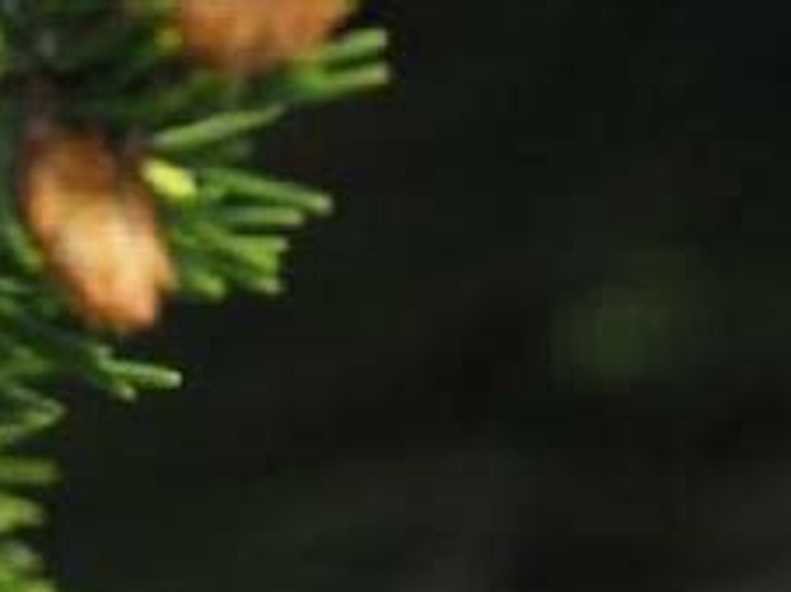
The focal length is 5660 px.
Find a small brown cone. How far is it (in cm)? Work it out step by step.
Position in the image: (96, 229)
Endpoints: (47, 127), (145, 327)
Size in pixels = sqrt((145 - 47)^2 + (327 - 127)^2) = 223 px
Physical size ≈ 1.6 cm
Distance = focal length * physical size / size in pixels = 5660 * 1.6 / 223 = 40.6 cm
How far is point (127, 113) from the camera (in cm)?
39.5
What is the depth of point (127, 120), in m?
0.396
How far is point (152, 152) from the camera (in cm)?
40.2
